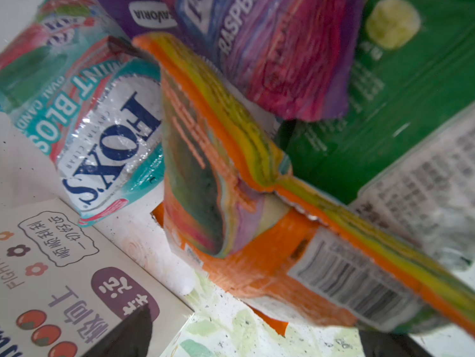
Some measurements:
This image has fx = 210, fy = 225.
To shove the crinkly plastic snacks at x=111, y=126 toward the middle of the image, which side of it do you press on, right or left?
A) left
B) right
A
In a Ken Burns effect going from the crinkly plastic snacks at x=111, y=126 to the slippery orange packet at x=254, y=258, does the view drift left or right?
A) left
B) right
B
Does the slippery orange packet at x=254, y=258 fall short of being as close to the camera as the crinkly plastic snacks at x=111, y=126?
A) yes
B) no
B
Would the crinkly plastic snacks at x=111, y=126 lead if the slippery orange packet at x=254, y=258 and the crinkly plastic snacks at x=111, y=126 got reeled in toward the camera together?
A) yes
B) no
B
